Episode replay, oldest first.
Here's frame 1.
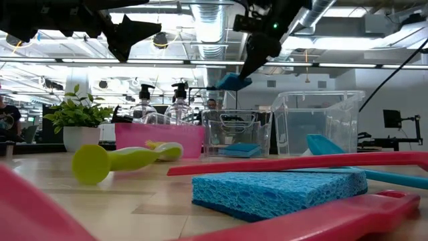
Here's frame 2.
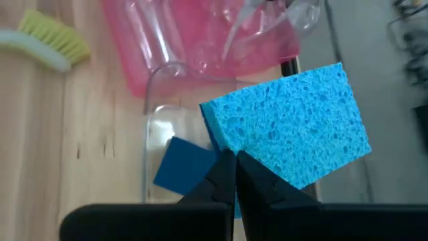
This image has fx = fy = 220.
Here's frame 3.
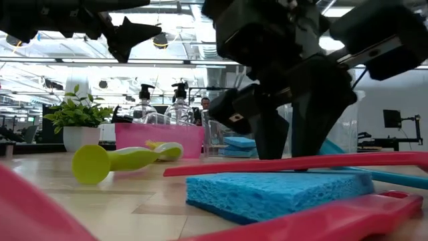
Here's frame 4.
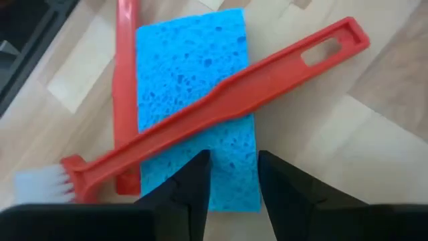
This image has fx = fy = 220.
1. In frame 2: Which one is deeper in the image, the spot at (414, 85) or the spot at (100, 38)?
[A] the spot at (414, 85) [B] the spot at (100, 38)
A
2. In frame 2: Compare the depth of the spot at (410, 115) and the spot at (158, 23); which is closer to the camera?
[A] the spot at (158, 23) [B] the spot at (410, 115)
A
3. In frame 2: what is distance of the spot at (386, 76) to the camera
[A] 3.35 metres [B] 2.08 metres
B
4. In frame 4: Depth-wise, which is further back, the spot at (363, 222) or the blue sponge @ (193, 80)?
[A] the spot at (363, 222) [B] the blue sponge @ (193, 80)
B
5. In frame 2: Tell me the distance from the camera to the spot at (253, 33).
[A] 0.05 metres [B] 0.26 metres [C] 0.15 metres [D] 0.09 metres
B
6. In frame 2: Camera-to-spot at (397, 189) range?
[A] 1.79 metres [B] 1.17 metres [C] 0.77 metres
A
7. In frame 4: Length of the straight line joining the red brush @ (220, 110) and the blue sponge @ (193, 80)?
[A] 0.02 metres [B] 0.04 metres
A
